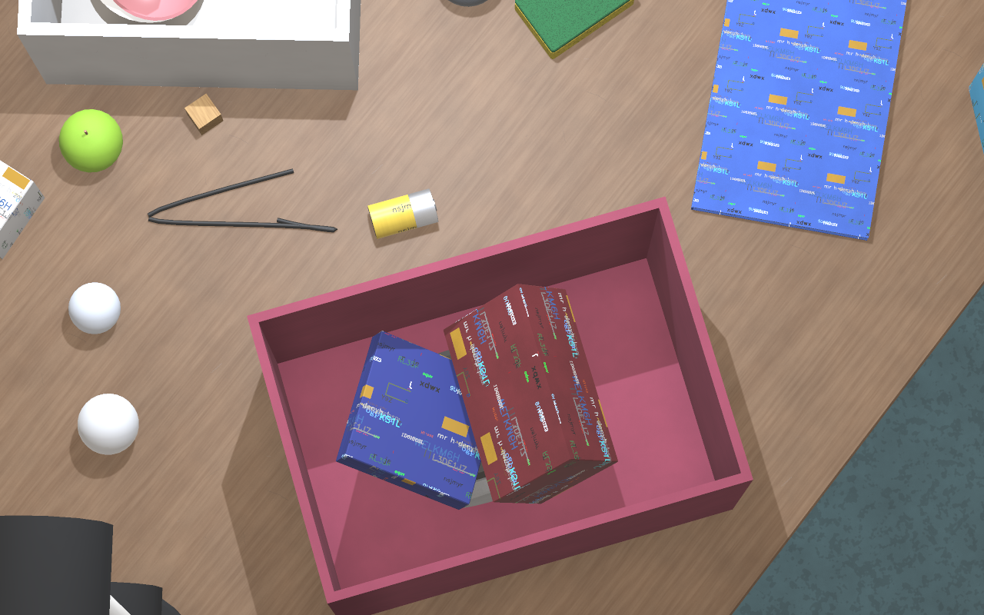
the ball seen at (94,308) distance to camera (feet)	8.7
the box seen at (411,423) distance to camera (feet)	8.4
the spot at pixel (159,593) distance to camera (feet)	8.1
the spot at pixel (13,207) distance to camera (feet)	8.7
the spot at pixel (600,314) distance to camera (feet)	8.9
